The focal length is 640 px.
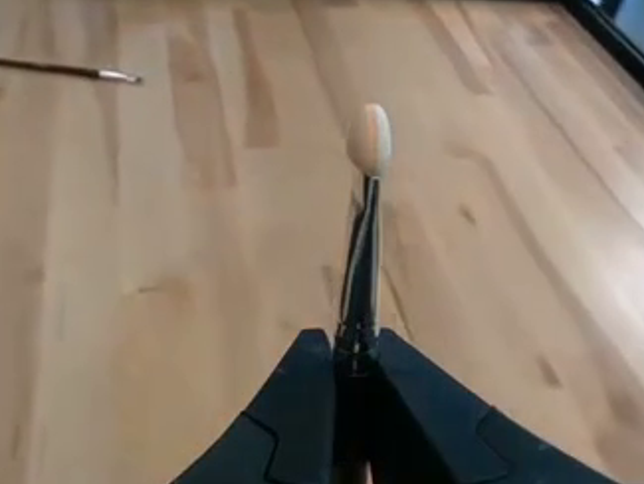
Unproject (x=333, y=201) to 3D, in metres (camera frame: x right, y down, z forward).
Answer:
(0.008, -0.031, 0.491)

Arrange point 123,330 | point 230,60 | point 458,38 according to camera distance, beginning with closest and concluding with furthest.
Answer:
point 123,330
point 230,60
point 458,38

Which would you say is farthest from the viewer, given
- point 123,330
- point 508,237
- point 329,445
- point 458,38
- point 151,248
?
point 458,38

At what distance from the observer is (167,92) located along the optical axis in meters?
0.554

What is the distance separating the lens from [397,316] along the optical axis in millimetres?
422

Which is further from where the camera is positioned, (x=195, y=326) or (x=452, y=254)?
(x=452, y=254)

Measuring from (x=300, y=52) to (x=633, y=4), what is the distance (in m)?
2.934

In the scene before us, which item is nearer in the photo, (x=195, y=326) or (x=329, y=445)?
(x=329, y=445)

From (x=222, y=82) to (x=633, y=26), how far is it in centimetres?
279.5

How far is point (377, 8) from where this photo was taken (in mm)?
727

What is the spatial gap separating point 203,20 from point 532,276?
0.407 meters

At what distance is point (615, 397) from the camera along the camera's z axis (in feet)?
1.329

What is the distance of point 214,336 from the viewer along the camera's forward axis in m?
0.387

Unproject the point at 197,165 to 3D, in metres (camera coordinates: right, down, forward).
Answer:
(-0.096, -0.058, 0.493)

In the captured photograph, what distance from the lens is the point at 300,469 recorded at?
62mm

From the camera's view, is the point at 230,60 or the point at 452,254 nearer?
the point at 452,254

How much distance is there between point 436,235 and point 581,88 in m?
0.305

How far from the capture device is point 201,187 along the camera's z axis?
47.7 cm

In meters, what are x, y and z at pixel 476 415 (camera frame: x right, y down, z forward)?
(0.018, 0.020, 0.075)

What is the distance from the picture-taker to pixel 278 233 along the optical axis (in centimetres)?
45.7

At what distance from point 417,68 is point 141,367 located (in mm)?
424

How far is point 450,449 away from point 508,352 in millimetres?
368

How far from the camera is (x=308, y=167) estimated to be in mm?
513
